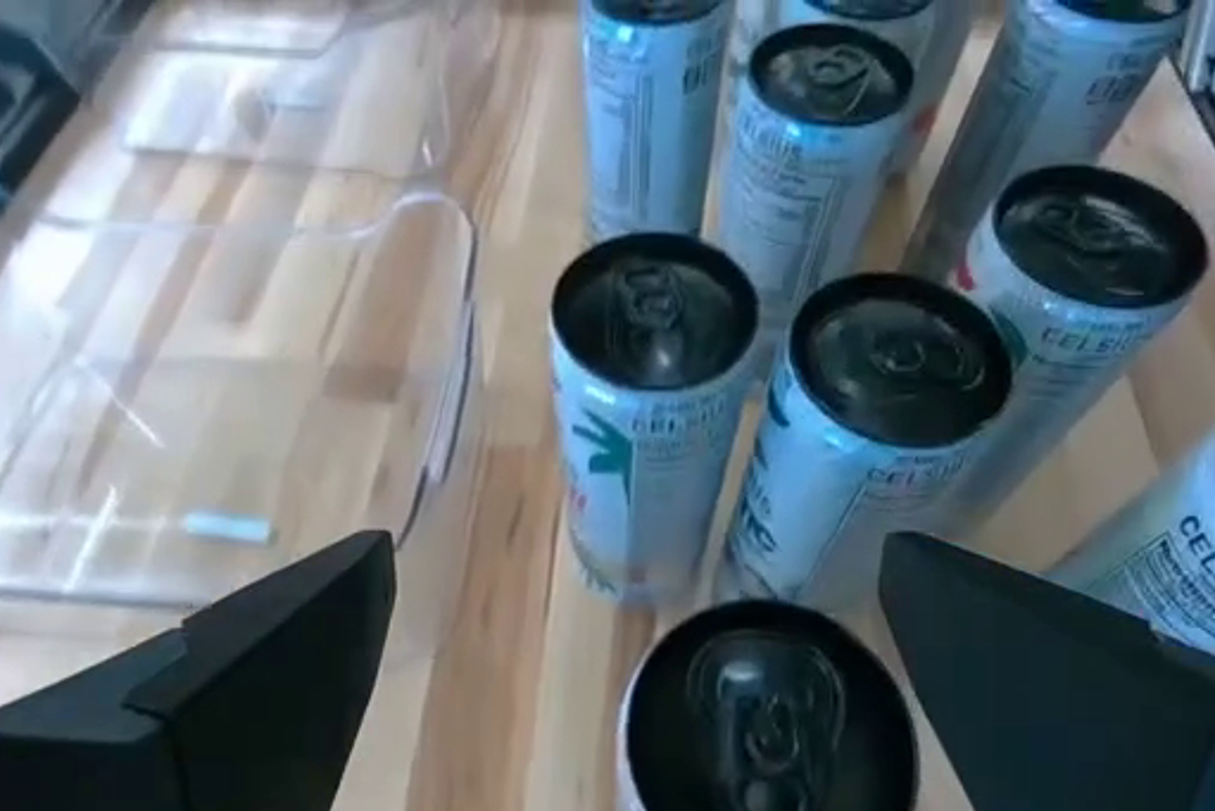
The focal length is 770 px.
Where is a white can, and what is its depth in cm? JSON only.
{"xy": [655, 43], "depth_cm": 27.6}
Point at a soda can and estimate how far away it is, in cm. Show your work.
Pixel: (655, 300)
Edge pixels: (559, 418), (738, 418)
Apparent span = 738 − 559 = 179 px
Physical span ≈ 4.9 cm
Distance from the camera = focal length × physical span / apparent span = 770 × 4.9 / 179 = 21.1 cm
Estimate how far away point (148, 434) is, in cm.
37.5
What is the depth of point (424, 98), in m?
0.506
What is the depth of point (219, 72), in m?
0.533
